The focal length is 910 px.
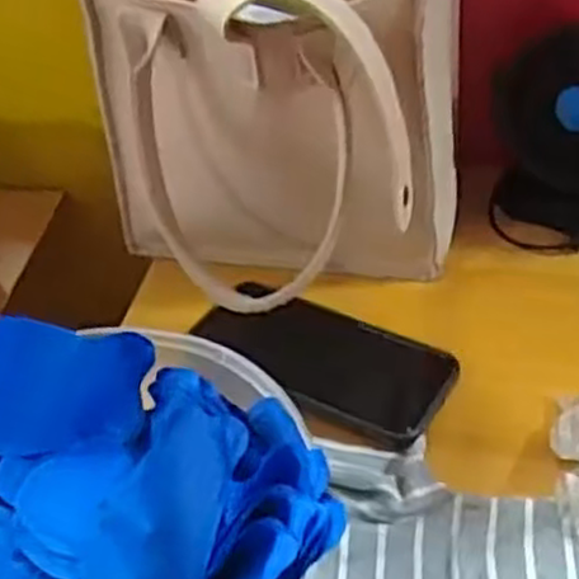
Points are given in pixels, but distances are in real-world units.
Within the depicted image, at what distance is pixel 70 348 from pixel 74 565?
0.109 m

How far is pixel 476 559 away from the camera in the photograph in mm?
469

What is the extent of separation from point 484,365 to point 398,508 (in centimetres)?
13.2

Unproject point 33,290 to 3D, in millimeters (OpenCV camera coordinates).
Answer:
(-212, 1, 758)

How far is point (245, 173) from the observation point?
547mm

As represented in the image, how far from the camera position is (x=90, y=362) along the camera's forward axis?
0.475 meters

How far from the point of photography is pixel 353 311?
61.7 centimetres

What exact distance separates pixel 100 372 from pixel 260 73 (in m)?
0.179

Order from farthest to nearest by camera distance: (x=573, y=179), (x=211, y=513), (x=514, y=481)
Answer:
(x=573, y=179) → (x=514, y=481) → (x=211, y=513)

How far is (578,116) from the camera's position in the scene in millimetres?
590

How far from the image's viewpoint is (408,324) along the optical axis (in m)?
0.608

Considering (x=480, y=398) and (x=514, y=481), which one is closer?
(x=514, y=481)

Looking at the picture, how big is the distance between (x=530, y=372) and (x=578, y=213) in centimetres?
13.2

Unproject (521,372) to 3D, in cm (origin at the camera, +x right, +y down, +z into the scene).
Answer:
(14.5, 5.2, 56.8)

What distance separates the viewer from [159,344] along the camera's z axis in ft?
1.555

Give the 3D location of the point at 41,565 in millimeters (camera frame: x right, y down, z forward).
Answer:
(-116, 129, 428)

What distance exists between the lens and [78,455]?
18.59 inches

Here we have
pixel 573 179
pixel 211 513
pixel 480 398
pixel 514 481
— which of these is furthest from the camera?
pixel 573 179

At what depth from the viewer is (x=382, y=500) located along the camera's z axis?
1.608 feet

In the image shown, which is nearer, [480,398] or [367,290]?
[480,398]

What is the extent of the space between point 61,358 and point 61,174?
402 millimetres

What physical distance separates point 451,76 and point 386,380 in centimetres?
21.2

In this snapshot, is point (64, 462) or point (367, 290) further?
point (367, 290)
